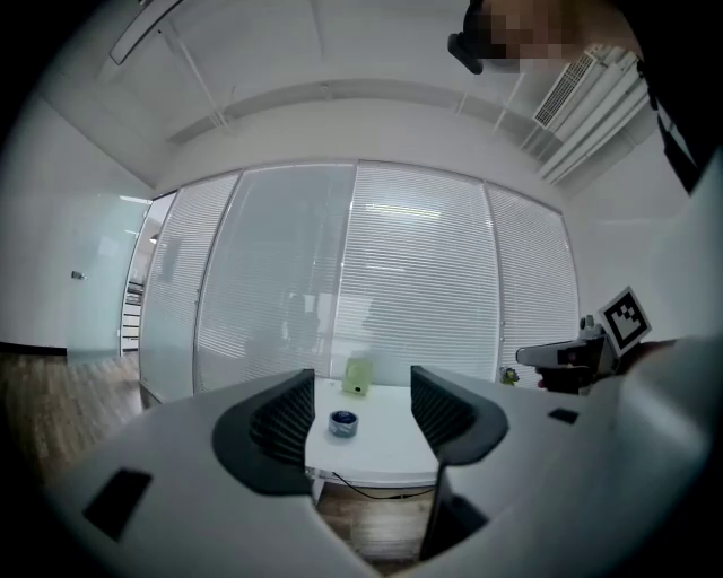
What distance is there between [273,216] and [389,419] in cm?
126.5

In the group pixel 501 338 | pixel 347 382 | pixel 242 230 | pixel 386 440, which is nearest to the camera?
pixel 386 440

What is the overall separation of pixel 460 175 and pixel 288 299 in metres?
1.459

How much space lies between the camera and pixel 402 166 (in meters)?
1.048

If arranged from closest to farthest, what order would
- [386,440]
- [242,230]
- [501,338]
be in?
[386,440] → [501,338] → [242,230]

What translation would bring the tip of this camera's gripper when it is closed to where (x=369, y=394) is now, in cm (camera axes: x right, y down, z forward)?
(2.3, 43.4, 60.2)

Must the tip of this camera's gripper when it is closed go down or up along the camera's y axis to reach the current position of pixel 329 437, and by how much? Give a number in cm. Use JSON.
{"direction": "down", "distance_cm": 34.9}

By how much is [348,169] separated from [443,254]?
0.873 m

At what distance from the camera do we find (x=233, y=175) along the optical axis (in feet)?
3.541

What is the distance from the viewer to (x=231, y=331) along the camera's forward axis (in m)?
0.885

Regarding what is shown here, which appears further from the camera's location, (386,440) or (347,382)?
(347,382)

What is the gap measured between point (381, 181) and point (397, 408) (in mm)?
1283

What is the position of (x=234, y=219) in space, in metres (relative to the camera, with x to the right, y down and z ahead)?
(-0.932, -0.507, 1.010)

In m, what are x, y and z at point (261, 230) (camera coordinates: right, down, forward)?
(-0.668, -0.386, 0.990)

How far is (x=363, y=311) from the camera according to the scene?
0.908m

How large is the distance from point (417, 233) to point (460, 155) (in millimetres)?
717

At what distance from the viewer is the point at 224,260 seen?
95.9 centimetres

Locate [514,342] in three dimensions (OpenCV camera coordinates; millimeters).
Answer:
(955, 338, 840)

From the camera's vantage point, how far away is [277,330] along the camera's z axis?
89.1cm

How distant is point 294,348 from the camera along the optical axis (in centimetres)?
87.5

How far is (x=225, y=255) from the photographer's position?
3.166 feet

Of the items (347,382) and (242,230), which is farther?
(242,230)

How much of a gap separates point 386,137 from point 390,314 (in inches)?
46.64

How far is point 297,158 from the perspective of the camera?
106.7cm

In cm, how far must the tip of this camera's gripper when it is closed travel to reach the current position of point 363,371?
71.1

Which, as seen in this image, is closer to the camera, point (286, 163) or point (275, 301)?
point (275, 301)

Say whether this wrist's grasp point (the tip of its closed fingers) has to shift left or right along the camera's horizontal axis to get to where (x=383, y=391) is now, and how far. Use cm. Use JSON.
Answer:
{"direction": "right", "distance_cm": 9.1}
